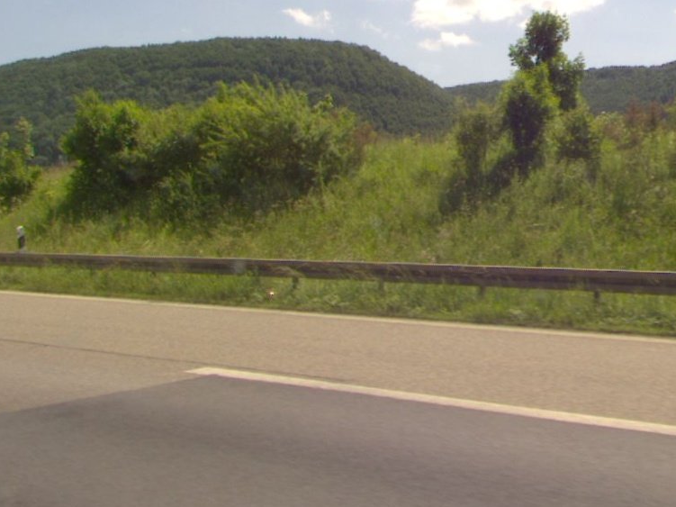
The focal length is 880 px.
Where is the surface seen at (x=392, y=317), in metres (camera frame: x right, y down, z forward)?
(0.88, 0.96, 13.88)

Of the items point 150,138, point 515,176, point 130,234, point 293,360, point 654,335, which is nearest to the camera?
point 293,360

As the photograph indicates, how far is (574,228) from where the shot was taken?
16262 millimetres

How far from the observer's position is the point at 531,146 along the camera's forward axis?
1989 centimetres

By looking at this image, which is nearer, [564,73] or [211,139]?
[211,139]

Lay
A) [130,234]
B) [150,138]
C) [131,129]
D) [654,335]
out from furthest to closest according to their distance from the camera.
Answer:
[131,129] > [150,138] > [130,234] > [654,335]

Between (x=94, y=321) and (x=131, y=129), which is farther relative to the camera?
(x=131, y=129)

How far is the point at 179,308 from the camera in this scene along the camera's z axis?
52.8 ft

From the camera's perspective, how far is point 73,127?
31.0 m

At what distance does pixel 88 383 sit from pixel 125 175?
21.4 m

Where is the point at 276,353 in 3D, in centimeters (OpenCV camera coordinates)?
(-65, 109, 1048)

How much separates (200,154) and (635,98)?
13.8m

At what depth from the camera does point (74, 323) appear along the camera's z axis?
14.0m

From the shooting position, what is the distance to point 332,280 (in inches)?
624

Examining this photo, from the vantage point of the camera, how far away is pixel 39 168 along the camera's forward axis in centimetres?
3621

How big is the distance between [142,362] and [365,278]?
214 inches

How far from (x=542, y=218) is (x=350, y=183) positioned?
6.39 m

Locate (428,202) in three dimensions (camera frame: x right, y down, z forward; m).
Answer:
(2.03, -1.10, 19.71)

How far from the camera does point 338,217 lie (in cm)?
2081

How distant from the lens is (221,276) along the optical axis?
17.1 metres

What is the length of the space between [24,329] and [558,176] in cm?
1050

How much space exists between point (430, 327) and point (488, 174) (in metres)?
8.20

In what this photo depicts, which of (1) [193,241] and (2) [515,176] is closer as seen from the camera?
(2) [515,176]
